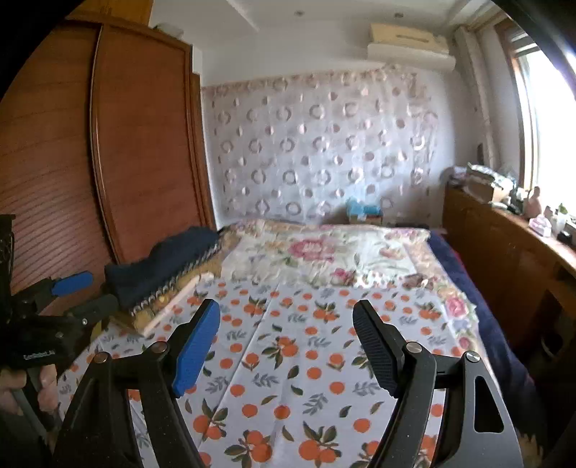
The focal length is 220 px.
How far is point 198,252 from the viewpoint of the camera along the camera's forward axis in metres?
0.481

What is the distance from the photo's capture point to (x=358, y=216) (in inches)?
73.61

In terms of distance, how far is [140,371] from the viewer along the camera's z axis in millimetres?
61

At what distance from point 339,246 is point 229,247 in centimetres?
61.7

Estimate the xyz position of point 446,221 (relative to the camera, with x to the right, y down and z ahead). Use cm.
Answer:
(152.2, -23.6, 173.5)

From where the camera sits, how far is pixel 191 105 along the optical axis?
1103 millimetres

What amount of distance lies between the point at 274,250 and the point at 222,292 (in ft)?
2.451

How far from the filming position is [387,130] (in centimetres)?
167.0

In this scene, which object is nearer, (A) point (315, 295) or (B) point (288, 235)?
(A) point (315, 295)

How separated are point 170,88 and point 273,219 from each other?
1.596 metres

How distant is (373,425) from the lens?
0.644ft

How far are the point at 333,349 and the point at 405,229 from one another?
1.273 meters

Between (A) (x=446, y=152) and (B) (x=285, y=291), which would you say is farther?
(A) (x=446, y=152)

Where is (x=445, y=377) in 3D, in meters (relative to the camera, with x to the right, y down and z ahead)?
(0.063, 0.052, 0.061)

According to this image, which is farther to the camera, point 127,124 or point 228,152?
point 228,152

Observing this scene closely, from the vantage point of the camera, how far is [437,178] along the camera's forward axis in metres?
1.718

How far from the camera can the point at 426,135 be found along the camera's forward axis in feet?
5.191

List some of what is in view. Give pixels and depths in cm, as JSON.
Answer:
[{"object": "orange-print cloth", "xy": [288, 360], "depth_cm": 31.2}]
